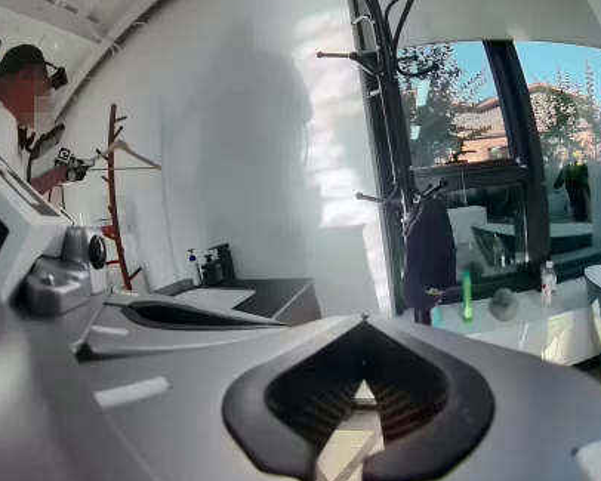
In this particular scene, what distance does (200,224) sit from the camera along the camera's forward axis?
1.123 metres

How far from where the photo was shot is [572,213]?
0.623m

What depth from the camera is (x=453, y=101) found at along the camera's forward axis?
784mm

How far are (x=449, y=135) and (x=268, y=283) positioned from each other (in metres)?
1.076

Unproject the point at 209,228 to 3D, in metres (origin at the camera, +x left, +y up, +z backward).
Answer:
(0.440, 0.050, -1.101)

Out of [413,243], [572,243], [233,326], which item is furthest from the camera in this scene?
[572,243]

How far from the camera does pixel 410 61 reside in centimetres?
82.6

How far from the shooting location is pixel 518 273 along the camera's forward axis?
2.783ft

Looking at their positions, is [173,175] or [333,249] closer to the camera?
[333,249]

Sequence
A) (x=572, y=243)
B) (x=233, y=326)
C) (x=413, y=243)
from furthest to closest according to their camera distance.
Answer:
(x=572, y=243) → (x=413, y=243) → (x=233, y=326)

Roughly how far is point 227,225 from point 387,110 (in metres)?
0.835

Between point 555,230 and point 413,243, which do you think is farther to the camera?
point 555,230

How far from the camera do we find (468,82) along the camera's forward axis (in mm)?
725

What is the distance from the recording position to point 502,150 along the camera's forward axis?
0.725m

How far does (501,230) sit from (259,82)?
144.2 cm

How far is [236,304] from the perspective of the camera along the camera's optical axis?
2.575 feet

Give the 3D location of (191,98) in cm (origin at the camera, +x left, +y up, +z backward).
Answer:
(61.1, 70.6, -104.1)

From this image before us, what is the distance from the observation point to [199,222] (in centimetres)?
112.6

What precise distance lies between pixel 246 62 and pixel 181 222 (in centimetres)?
84.9

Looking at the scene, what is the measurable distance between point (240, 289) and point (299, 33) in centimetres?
110.6

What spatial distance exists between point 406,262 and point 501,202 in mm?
941

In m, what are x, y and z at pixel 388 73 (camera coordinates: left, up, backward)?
(-0.196, 0.414, -0.428)
